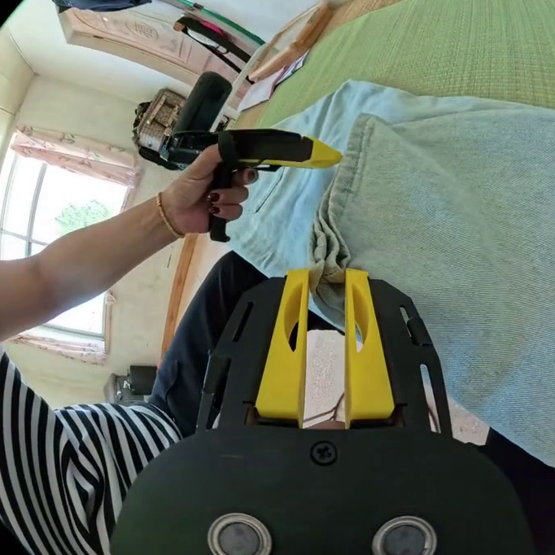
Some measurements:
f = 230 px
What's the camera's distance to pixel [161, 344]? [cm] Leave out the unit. 381.6
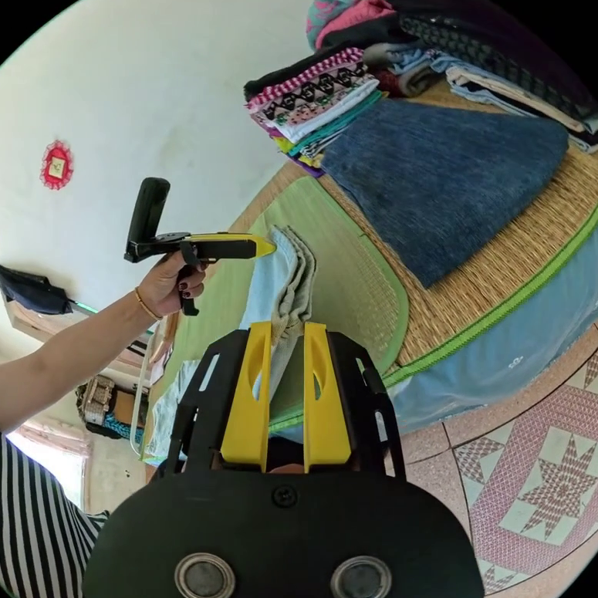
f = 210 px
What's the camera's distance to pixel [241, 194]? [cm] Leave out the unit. 104.1
